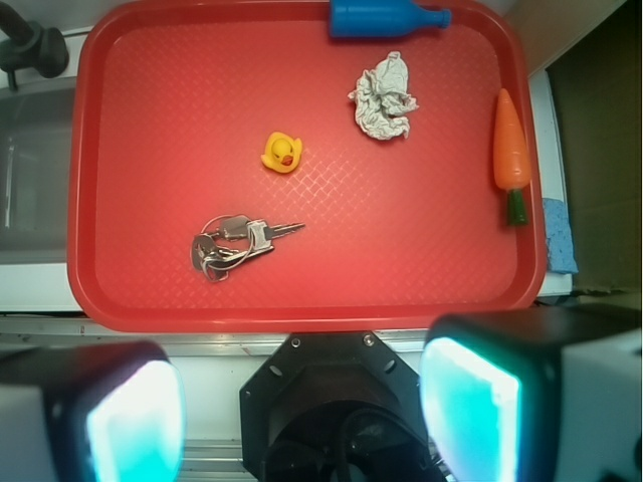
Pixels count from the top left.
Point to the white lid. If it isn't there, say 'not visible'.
not visible

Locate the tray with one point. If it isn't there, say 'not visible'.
(x=152, y=301)

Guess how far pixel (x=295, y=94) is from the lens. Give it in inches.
11.9 in.

